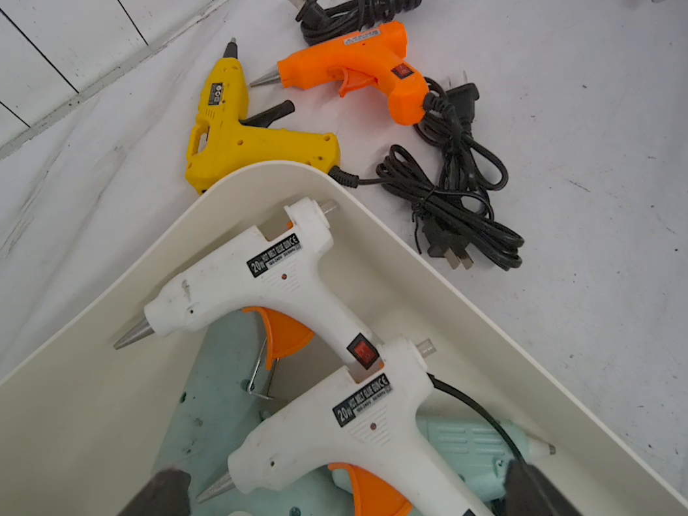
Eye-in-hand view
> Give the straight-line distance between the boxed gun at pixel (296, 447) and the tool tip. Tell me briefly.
Distance is 4.2 in.
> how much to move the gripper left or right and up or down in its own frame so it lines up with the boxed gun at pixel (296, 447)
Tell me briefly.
It's 0.6 in left and 3.0 in down.
